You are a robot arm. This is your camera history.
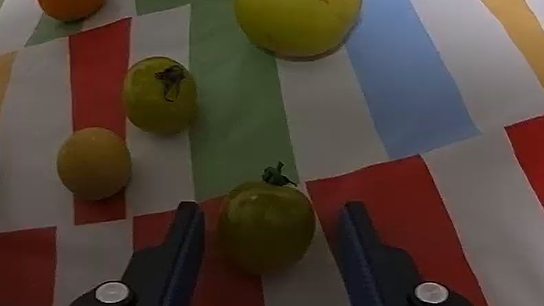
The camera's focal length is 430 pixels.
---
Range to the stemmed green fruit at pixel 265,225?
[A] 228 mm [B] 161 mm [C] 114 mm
[C]
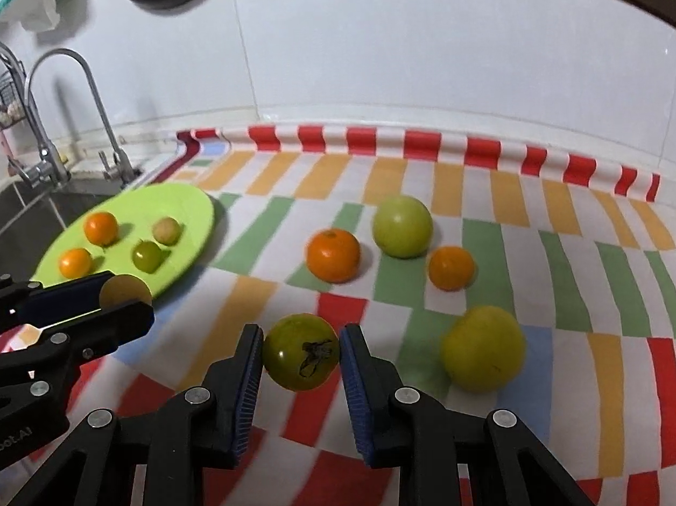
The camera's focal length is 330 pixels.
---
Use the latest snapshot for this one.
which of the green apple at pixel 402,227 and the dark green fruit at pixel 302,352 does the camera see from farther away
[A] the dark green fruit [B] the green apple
[B]
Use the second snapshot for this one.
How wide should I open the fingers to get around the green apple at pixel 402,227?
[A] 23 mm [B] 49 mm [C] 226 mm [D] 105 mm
[B]
